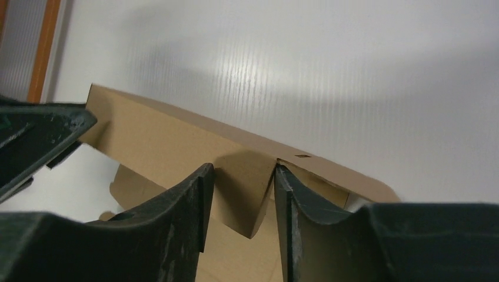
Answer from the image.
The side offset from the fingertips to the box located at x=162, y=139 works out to 2 in to the left.
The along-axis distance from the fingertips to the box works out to 1 in.
